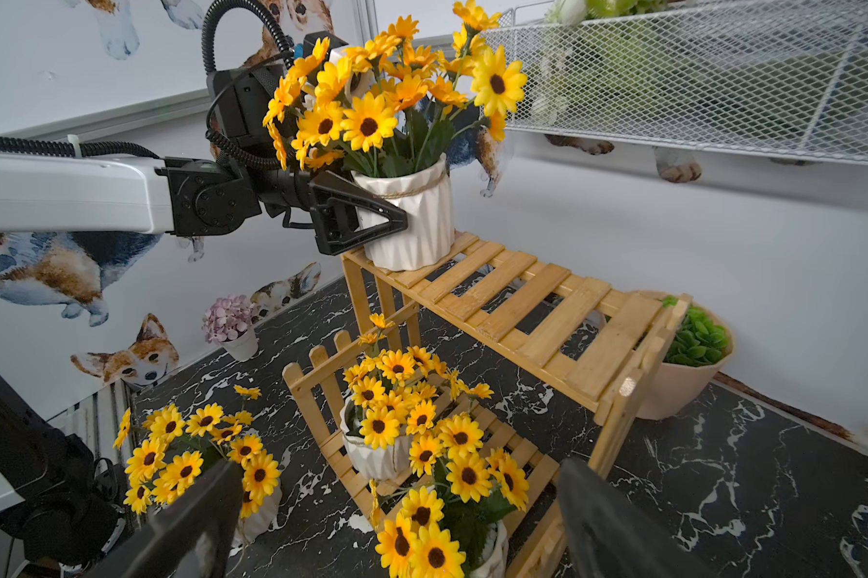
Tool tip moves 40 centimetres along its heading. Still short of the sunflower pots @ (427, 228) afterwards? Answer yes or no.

No

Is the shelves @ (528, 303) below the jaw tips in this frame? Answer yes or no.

No.

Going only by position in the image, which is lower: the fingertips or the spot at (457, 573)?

In the image, the spot at (457, 573) appears lower than the fingertips.

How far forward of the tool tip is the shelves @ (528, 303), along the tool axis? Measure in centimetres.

Roughly 15.3 centimetres.

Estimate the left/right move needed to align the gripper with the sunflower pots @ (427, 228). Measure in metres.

Just about 0.022 metres right.

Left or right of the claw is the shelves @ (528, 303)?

It's right for the shelves @ (528, 303).

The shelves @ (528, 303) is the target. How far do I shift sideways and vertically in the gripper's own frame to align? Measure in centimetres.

The gripper should go 9.4 centimetres right and 2.9 centimetres down.

